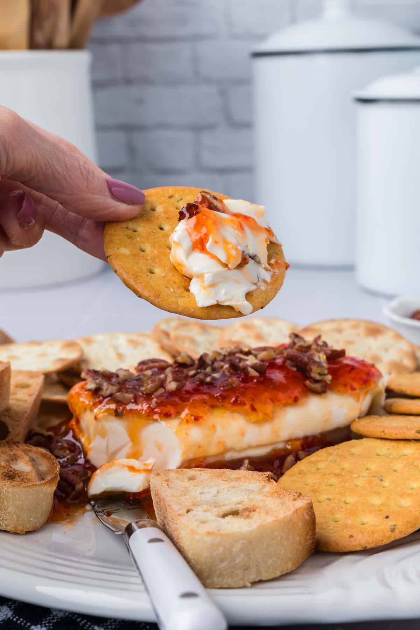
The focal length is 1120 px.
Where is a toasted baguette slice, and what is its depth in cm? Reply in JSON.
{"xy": [233, 523], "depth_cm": 33.3}
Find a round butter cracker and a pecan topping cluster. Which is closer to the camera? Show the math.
Round butter cracker: at (155, 265), depth ≈ 38.6 cm
Pecan topping cluster: at (214, 371), depth ≈ 43.1 cm
Comparison: 38.6 < 43.1
Closer: round butter cracker
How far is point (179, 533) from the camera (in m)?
0.330
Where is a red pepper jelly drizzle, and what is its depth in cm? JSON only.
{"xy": [228, 391], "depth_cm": 41.8}
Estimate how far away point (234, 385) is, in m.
0.419
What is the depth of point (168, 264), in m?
0.387
